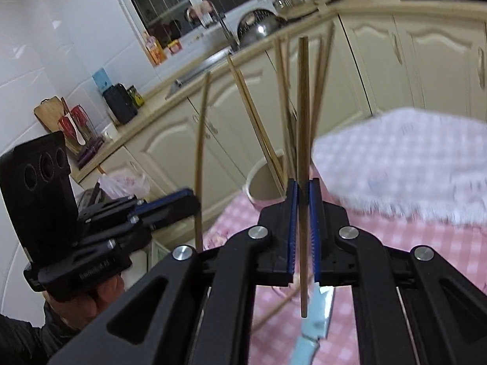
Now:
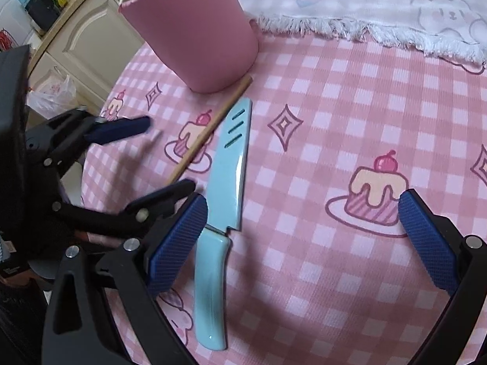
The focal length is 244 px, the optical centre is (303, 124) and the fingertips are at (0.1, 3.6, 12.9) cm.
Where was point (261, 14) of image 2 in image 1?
[343, 194]
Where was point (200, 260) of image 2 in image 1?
[295, 355]
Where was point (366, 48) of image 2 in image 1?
[415, 225]
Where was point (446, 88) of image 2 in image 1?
[465, 248]
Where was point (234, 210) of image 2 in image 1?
[324, 328]
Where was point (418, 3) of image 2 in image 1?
[455, 177]
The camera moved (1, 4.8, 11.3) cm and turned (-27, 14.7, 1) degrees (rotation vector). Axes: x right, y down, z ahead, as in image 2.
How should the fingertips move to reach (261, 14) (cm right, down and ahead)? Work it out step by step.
In image 1: (343, 194)
Lens distortion: too large to triangulate
Depth by eye: about 23.0 cm
Right of the camera: about -4.3 cm
Down from the camera: about -11.4 cm
From the fingertips = (right, down, depth) - fingertips = (-4.3, -11.4, 23.0) - (0.1, 3.6, 12.9) = (-4.4, -15.0, 10.1) cm
Would closing now pinch that exact spot? no
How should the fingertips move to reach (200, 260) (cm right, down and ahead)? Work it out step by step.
In image 1: (295, 355)
Lens distortion: too large to triangulate
Depth by eye: about 13.5 cm
Right of the camera: about -7.0 cm
Down from the camera: about 9.2 cm
From the fingertips = (right, down, depth) - fingertips = (-7.0, 9.2, 13.5) - (0.1, 3.6, 12.9) = (-7.1, 5.6, 0.6) cm
Would closing now pinch that exact spot? no
